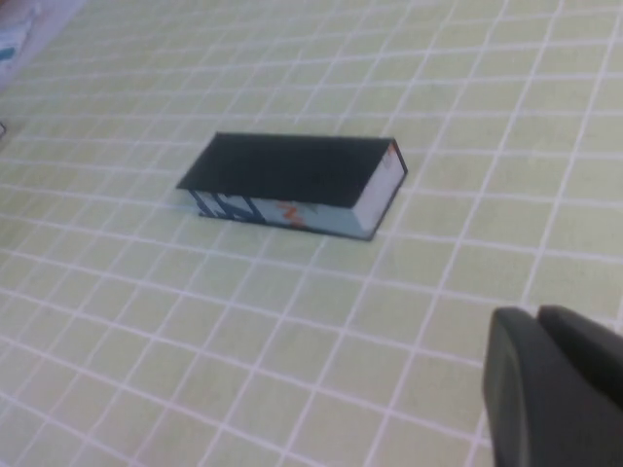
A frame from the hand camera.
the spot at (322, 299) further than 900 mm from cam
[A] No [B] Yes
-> A
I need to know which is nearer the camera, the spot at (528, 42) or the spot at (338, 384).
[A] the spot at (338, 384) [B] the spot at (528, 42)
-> A
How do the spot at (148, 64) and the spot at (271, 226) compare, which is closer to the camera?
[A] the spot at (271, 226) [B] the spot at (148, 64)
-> A
